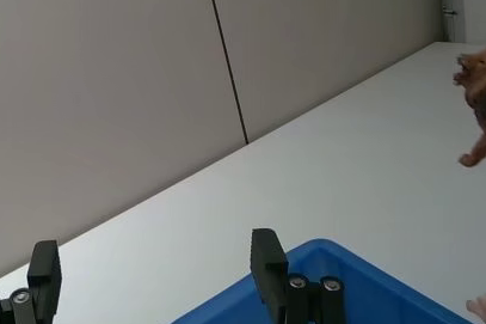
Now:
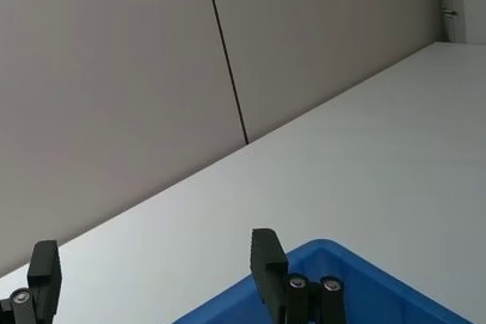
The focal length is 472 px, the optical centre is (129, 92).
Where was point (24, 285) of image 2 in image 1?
[24, 285]
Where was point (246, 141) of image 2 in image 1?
[246, 141]
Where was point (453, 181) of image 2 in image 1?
[452, 180]
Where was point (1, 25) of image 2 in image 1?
[1, 25]
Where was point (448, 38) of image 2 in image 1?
[448, 38]
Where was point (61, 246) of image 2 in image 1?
[61, 246]
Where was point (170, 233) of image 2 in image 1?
[169, 233]
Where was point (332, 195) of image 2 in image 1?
[332, 195]
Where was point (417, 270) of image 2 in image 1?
[416, 270]
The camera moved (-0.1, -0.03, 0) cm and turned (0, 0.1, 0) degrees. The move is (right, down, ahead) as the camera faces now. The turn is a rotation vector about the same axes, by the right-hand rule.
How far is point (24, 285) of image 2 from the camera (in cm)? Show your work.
In image 1: (24, 285)
Lens distortion: small
Without the rotation = (24, 285) rotated by (0, -0.1, 0) degrees = (23, 285)
Parallax in x = 23 - 24 = -1 px, too small to triangulate
Estimated depth ≈ 50.5 cm
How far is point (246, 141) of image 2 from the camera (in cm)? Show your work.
In image 1: (246, 141)
Lens distortion: small
Without the rotation = (246, 141) rotated by (0, -0.1, 0) degrees = (245, 141)
Parallax in x = 245 - 246 = -1 px, too small to triangulate
Estimated depth ≈ 66.9 cm
